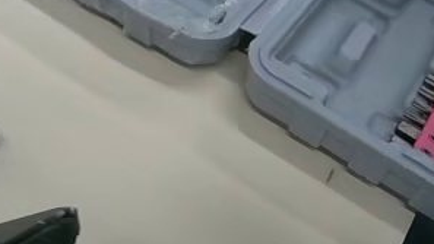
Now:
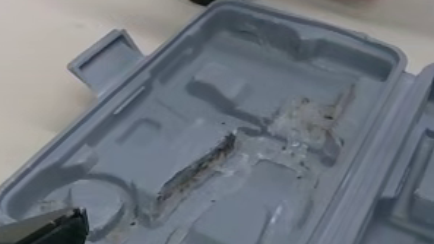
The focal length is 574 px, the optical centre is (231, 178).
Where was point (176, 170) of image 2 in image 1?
out of view
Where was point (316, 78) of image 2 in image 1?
out of view
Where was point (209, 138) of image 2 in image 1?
out of view
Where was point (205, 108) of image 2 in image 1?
out of view
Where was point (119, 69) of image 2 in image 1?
out of view
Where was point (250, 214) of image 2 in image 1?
out of view
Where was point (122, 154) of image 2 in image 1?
out of view
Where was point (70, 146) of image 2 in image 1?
out of view
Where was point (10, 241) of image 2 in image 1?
on the gripper
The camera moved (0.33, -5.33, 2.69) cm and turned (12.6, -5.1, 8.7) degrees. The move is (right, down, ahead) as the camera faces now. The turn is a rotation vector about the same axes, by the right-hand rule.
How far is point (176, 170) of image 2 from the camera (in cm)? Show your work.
In image 1: out of view, so can't triangulate
Estimated depth ≈ 24.9 cm
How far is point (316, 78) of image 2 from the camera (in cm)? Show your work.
In image 1: out of view, so can't triangulate
Estimated depth ≈ 30.9 cm
